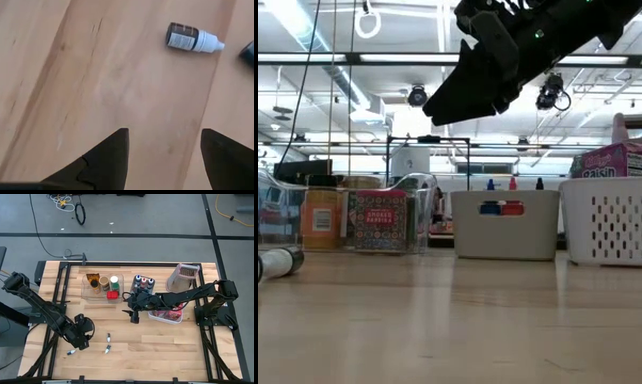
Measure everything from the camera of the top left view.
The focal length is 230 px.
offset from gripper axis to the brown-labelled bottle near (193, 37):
2.9 cm to the right; 4.1 cm up
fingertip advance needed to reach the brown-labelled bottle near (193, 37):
9.7 cm
